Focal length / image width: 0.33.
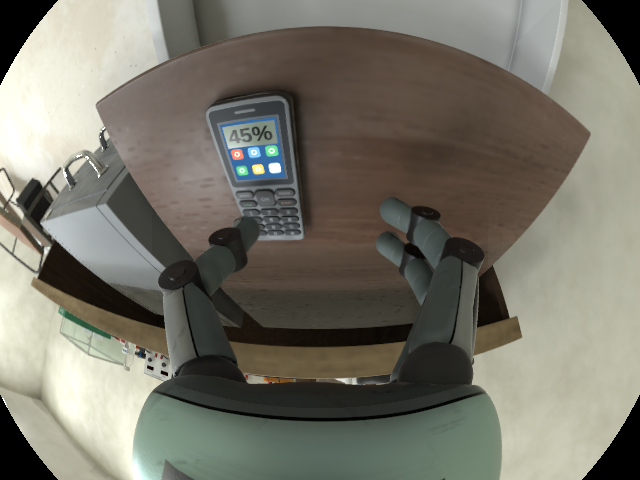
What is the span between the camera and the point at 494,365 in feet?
1.817

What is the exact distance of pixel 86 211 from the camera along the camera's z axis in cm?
12.3

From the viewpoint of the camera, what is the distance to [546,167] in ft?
0.350

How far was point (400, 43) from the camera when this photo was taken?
0.219 feet

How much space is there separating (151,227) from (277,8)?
25.4 centimetres

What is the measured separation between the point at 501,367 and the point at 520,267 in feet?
1.310

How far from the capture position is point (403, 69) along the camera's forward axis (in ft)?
0.257

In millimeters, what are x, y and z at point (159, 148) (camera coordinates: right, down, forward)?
(-111, -64, 110)

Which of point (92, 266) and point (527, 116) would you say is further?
point (92, 266)

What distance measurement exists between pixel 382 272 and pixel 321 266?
77 mm

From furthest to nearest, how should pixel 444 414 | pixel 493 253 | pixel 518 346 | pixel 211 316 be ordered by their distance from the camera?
pixel 518 346, pixel 493 253, pixel 211 316, pixel 444 414

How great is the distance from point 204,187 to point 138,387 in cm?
237.0

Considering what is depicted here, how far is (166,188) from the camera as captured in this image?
14.0 cm

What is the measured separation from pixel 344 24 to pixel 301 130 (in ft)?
0.436

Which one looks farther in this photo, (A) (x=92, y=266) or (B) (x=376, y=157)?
(A) (x=92, y=266)

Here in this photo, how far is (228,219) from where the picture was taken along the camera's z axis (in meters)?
0.173

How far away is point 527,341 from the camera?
41.9 centimetres

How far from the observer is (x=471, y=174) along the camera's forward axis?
0.129 metres

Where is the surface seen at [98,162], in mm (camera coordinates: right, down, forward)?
(-271, -95, 148)

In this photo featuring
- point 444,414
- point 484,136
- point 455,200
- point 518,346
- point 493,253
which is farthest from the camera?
point 518,346

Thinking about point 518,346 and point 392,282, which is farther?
point 518,346

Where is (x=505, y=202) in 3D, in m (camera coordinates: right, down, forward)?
(0.177, -0.036, 0.148)

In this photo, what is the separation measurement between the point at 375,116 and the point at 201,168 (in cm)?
11.8
